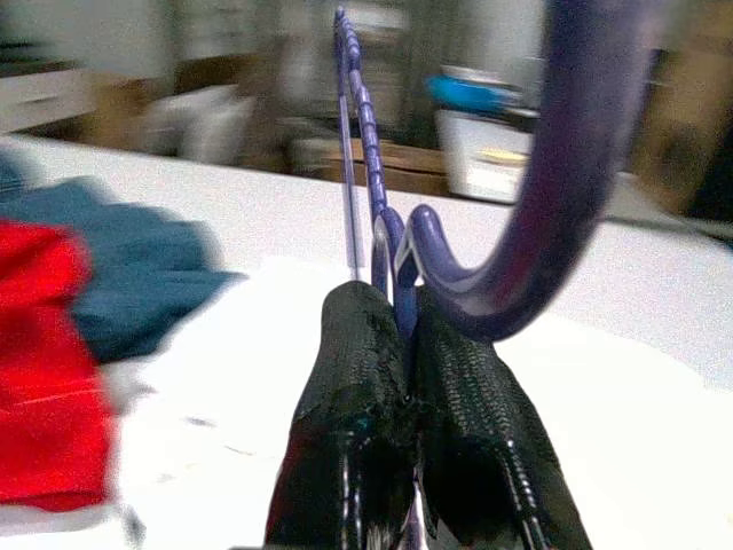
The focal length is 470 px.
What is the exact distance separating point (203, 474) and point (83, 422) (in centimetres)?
10.4

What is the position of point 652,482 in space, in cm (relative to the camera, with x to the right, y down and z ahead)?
(16.3, 12.0, 26.3)

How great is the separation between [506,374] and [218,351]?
0.889 ft

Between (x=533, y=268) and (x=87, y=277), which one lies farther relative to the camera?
(x=87, y=277)

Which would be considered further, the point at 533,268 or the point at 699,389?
the point at 699,389

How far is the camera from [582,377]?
357 mm

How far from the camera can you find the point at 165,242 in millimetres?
414

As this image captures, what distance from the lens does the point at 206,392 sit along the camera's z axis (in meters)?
0.273

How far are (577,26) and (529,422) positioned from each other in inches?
1.83

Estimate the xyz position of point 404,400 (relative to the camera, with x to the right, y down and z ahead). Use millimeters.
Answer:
(5, 18, 64)

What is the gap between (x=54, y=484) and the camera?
0.254 metres

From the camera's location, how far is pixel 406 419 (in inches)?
2.49

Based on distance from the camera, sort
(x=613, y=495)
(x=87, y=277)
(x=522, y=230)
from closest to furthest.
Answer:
1. (x=522, y=230)
2. (x=613, y=495)
3. (x=87, y=277)

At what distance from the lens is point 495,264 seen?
56mm

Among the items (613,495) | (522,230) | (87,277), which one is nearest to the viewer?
(522,230)

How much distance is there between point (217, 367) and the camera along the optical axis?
29.3 centimetres

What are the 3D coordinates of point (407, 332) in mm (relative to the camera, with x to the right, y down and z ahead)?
(7, 10, 77)

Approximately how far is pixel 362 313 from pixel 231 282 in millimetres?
356

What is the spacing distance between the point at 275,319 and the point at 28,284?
167mm

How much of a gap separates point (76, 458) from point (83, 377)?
56 mm

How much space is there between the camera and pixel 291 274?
470mm

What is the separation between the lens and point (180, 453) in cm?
24.1

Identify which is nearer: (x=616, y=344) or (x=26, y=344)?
(x=26, y=344)
